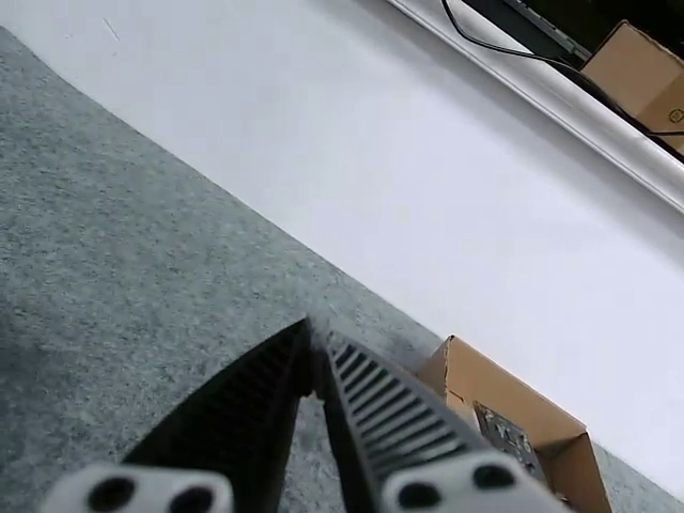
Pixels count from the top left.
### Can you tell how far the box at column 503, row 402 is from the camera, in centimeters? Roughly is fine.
44

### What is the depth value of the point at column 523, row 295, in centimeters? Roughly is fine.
49

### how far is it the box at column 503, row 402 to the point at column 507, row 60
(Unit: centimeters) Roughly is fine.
30

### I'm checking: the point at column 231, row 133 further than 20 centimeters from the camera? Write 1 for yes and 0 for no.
1

